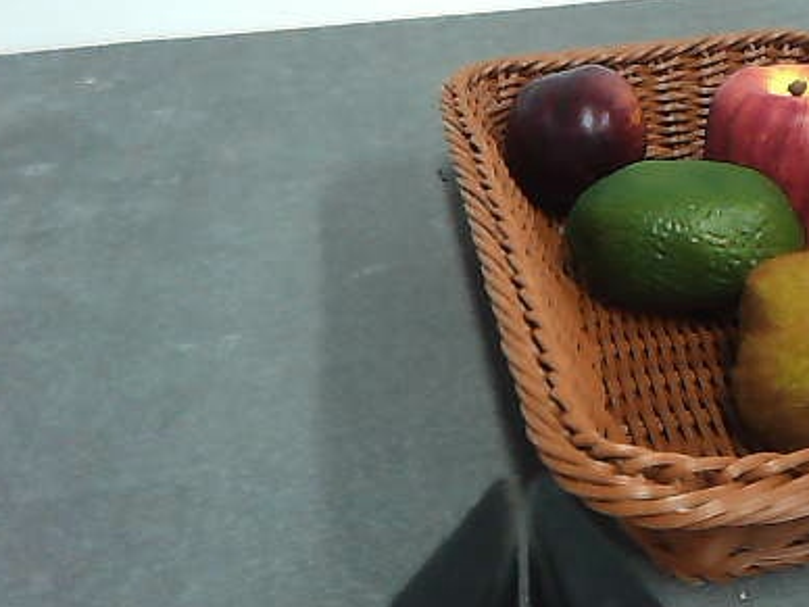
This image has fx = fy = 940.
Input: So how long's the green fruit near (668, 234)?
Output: 0.082 m
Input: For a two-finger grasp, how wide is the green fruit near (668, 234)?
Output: 0.053 m
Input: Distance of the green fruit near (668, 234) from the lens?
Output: 0.318 m
